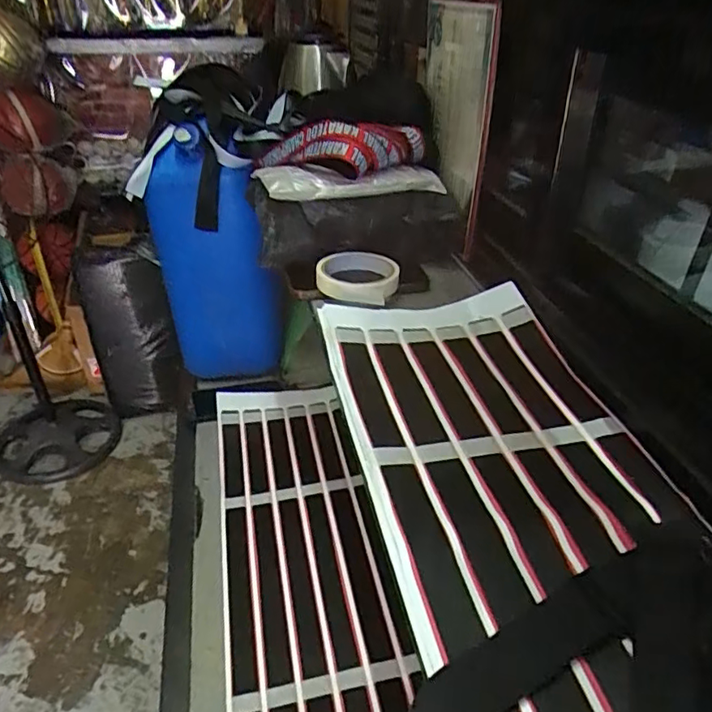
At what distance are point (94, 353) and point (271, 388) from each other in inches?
56.80

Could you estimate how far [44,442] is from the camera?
6.694ft

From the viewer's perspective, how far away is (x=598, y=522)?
1.236 feet

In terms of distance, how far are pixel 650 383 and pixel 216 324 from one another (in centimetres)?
70.7

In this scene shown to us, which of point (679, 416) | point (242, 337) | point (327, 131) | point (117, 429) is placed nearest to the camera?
point (679, 416)

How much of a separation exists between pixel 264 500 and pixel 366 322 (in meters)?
0.34

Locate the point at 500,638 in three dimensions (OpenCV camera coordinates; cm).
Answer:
(7.7, 15.1, 30.8)

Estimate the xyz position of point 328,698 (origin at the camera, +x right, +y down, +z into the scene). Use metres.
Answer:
(-0.027, 0.338, 0.570)

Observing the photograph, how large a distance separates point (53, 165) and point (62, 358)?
0.80m

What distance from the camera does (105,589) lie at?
1.58m

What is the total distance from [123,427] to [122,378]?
0.612 feet

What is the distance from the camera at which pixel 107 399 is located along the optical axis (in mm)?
2230

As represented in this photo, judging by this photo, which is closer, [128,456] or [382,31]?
[382,31]

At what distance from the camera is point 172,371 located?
2.11 metres

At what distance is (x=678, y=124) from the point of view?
630 millimetres

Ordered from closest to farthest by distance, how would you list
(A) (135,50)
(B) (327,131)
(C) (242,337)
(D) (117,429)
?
1. (B) (327,131)
2. (C) (242,337)
3. (D) (117,429)
4. (A) (135,50)

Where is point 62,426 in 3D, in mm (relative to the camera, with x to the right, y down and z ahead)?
(-1064, 258, 2097)

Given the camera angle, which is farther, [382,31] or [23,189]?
[23,189]

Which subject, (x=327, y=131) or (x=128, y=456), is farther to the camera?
(x=128, y=456)

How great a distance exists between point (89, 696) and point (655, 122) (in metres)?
1.58

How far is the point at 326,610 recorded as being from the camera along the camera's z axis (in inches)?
25.93

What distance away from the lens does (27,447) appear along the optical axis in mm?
2053

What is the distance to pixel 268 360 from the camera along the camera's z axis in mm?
1001
